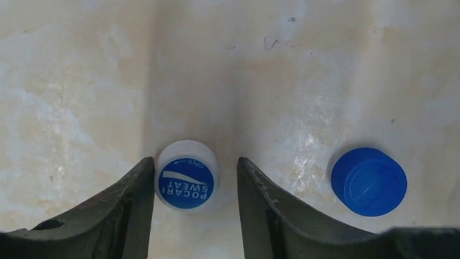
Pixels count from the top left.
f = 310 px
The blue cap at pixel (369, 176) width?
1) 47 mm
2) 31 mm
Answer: 2
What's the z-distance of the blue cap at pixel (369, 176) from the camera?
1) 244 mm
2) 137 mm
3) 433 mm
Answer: 2
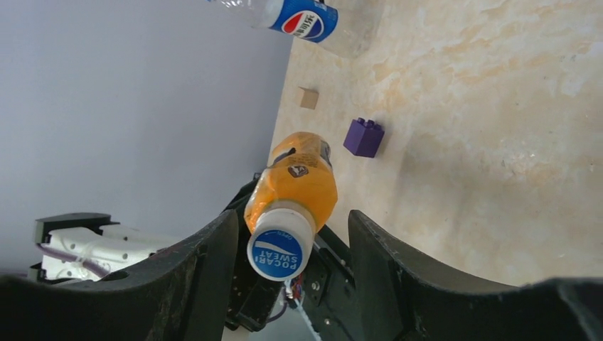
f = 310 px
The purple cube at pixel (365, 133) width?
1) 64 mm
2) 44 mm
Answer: 2
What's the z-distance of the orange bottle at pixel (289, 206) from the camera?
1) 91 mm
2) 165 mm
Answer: 2
